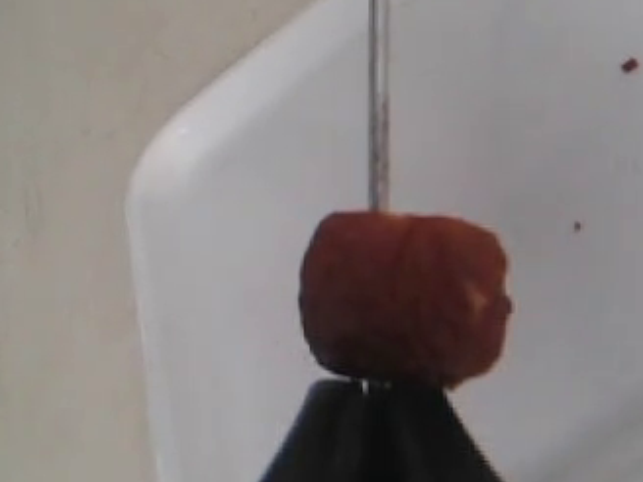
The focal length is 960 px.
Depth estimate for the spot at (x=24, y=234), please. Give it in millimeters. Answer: 362 millimeters
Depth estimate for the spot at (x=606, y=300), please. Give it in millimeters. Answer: 196 millimeters
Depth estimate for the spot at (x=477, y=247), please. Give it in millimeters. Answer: 105 millimeters
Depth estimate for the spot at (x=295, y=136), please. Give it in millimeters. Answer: 287 millimeters
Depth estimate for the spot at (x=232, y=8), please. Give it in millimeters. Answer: 352 millimeters
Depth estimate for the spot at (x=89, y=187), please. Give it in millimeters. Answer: 350 millimeters
